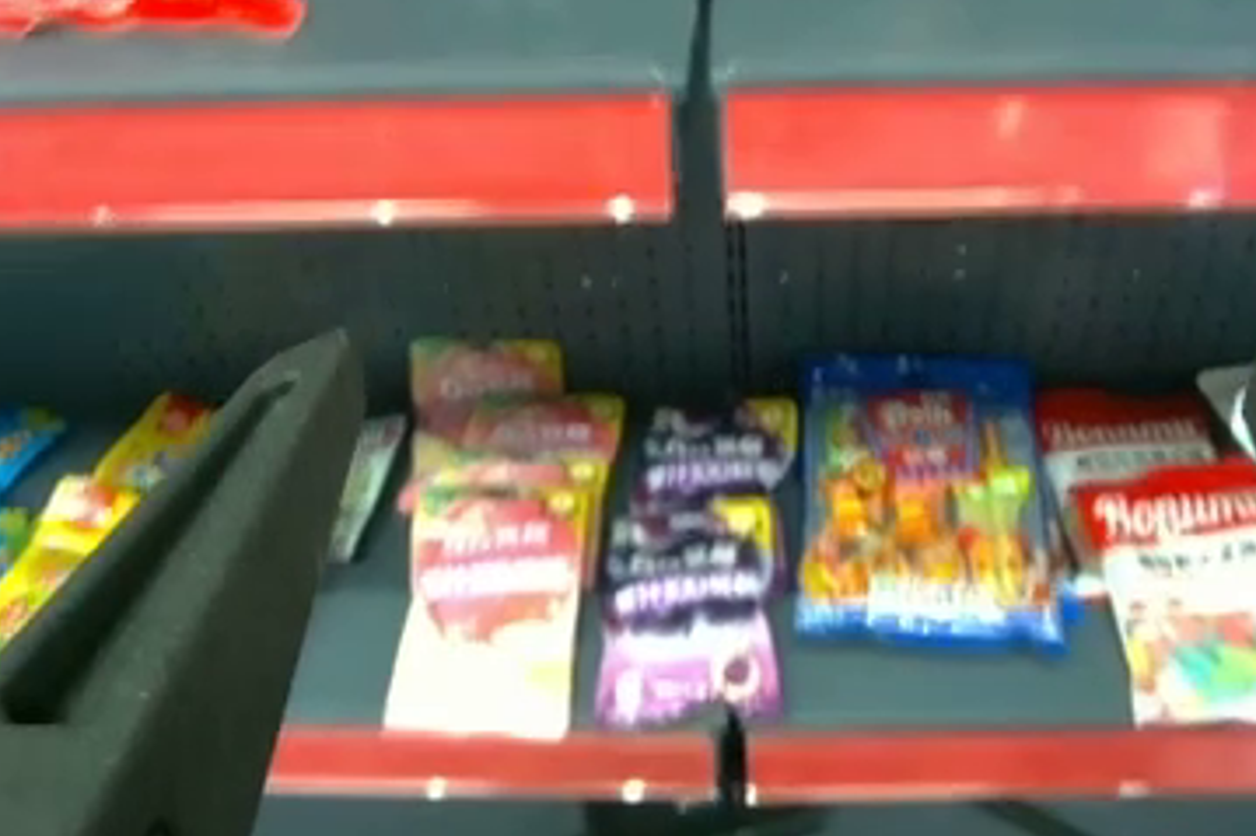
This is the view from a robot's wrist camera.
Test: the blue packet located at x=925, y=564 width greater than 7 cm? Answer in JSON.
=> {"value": true}
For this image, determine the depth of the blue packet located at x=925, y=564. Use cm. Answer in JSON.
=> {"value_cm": 69.9}
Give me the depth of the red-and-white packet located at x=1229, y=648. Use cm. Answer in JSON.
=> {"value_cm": 67.0}
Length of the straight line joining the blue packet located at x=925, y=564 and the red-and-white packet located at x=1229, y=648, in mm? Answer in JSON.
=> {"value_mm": 181}
